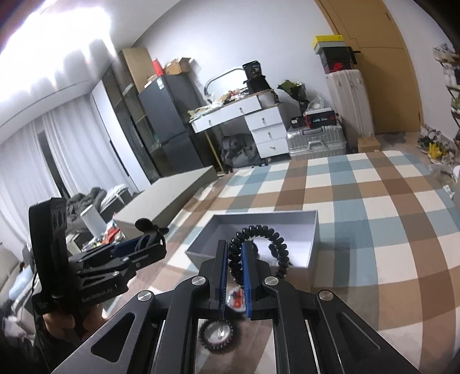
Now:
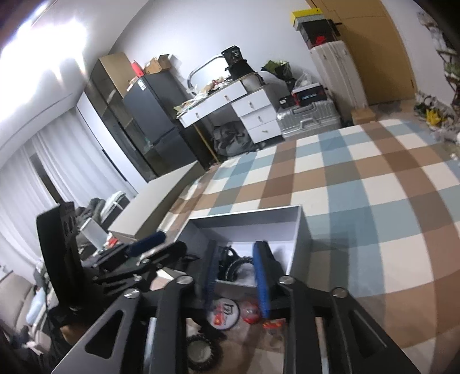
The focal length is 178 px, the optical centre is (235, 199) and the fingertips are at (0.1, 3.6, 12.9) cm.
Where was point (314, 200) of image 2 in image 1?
[322, 212]
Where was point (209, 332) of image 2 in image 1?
[229, 314]
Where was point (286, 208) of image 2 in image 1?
[305, 212]
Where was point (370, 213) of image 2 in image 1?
[367, 225]
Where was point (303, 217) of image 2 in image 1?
[317, 222]
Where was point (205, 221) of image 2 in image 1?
[228, 217]
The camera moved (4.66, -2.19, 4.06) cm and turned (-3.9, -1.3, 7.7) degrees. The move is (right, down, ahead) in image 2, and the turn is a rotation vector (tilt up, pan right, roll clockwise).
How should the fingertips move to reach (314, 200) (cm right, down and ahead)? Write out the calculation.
Same point in image 1: (322, 212)
Lens distortion: too large to triangulate
Depth ≈ 26.3 cm
Right of the camera ≈ 12.7 cm
Down from the camera ≈ 0.2 cm
From the fingertips = (right, down, depth) - fingertips = (12.7, 0.2, 26.3) - (0.1, 3.6, 12.9) = (12.6, -3.4, 13.4) cm
If I closed now, would that point be between the fingertips? no
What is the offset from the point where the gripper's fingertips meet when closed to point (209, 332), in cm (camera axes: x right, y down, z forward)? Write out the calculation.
Same point in image 1: (229, 314)
Lens distortion: too large to triangulate
Depth ≈ 16.6 cm
Right of the camera ≈ -3.1 cm
Down from the camera ≈ 15.7 cm
From the fingertips = (right, down, depth) - fingertips = (-3.1, 15.7, 16.6) - (0.1, 3.6, 12.9) = (-3.2, 12.1, 3.7) cm
If I closed now, would that point be between the fingertips? no
